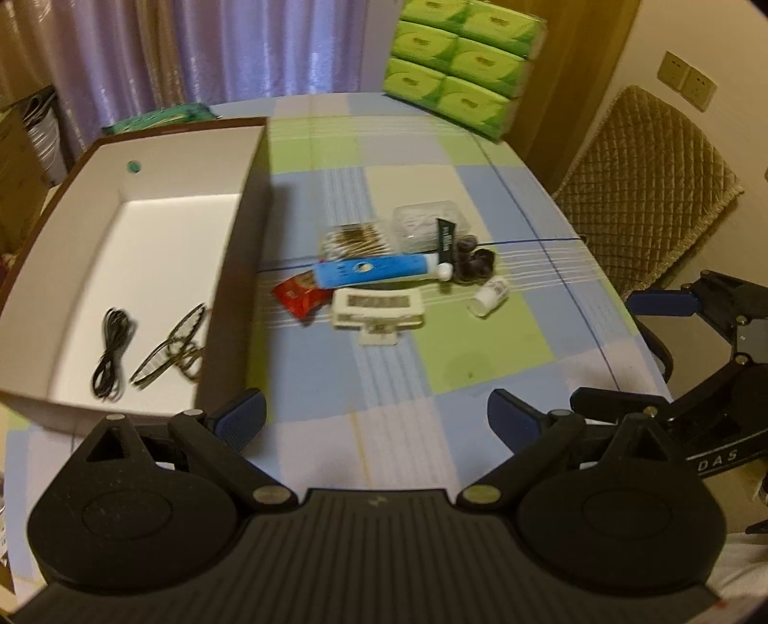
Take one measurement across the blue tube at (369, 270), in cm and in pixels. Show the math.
Real size ≈ 12.9 cm
Opposite edges: (314, 276), (436, 264)
Apparent size = √((436 - 314)² + (276 - 264)²) = 123 px
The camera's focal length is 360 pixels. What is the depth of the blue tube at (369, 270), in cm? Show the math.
Depth = focal length × real size / apparent size = 360 × 12.9 / 123 = 37.8 cm
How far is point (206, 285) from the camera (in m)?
0.352
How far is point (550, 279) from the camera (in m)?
0.422
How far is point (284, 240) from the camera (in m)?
0.406
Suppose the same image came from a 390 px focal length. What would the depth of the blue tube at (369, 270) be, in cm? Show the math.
Depth = focal length × real size / apparent size = 390 × 12.9 / 123 = 40.9 cm
